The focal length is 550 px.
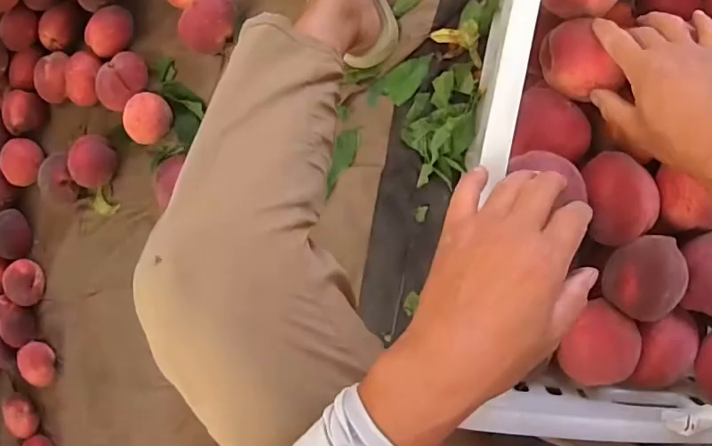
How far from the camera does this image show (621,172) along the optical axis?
0.371 m

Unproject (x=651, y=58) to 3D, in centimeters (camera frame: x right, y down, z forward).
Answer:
(19.0, -11.1, 30.9)

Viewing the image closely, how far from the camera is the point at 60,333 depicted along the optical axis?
0.742 m

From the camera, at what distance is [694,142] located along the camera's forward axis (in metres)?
0.286

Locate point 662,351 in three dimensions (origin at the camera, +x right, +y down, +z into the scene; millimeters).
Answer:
(239, 106, 376)

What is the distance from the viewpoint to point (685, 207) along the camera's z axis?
378 mm

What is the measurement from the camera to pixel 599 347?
0.363 metres

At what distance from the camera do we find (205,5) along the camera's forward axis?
61.9 cm

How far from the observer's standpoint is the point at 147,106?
63.7 centimetres

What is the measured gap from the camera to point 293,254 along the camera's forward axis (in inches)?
12.91

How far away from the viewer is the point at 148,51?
68.6cm

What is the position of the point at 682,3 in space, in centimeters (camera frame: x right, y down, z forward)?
(29.6, -21.3, 41.7)
